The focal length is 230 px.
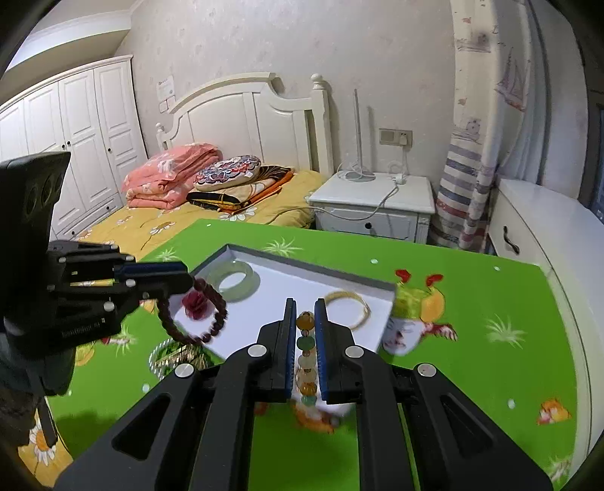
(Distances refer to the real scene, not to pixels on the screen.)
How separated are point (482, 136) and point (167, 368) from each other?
3.432 ft

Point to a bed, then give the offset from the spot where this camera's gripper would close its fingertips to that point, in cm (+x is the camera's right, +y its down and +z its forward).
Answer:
(181, 215), offset (-64.0, -21.3, 95.9)

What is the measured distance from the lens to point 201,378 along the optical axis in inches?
2.52

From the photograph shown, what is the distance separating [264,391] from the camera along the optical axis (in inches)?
2.46

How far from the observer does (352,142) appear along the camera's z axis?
3.787 ft

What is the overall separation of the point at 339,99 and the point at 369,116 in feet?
0.61

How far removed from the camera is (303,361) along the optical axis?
115 millimetres

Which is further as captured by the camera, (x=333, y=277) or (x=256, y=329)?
(x=333, y=277)

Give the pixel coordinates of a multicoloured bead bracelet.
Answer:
(305, 342)

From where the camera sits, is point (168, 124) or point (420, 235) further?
point (168, 124)

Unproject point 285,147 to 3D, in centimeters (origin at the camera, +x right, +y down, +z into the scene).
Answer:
(-11.3, -60.8, 129.1)

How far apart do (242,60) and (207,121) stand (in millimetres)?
504

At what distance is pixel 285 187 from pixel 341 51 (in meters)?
0.81

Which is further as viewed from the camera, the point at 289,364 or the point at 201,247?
the point at 201,247

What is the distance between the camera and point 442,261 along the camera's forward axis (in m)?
0.33

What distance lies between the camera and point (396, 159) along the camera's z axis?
43.37 inches

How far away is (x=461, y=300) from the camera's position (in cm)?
26.1

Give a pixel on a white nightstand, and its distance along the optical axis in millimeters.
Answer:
[371,208], 893 millimeters

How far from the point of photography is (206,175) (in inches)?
42.02

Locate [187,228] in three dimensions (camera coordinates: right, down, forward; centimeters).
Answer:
(-30.3, -5.5, 55.2)
